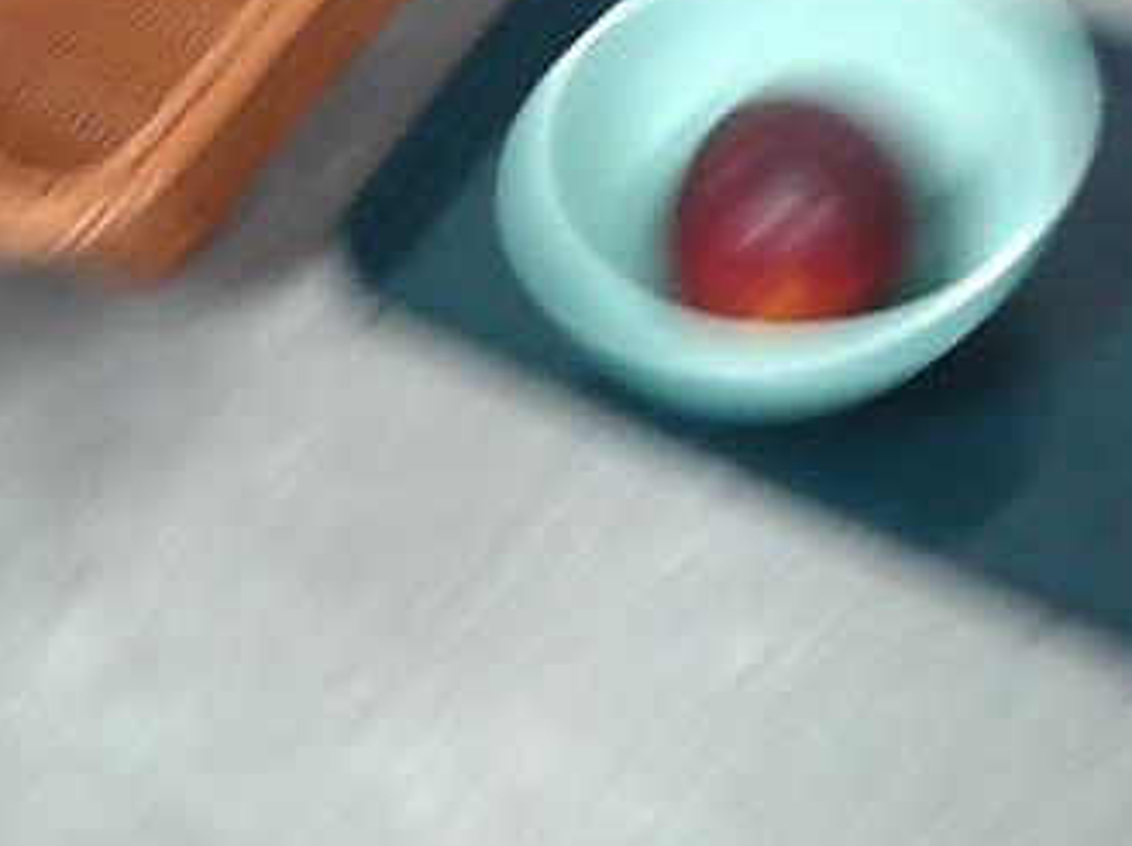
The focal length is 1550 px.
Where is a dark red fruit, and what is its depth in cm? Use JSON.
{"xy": [793, 214], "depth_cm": 34.2}
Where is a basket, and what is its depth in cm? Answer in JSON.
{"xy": [67, 39], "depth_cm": 50.7}
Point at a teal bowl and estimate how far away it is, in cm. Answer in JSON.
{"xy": [910, 25], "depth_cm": 37.0}
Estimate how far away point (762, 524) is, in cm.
37.2
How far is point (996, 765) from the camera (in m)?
0.33
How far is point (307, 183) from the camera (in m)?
0.46
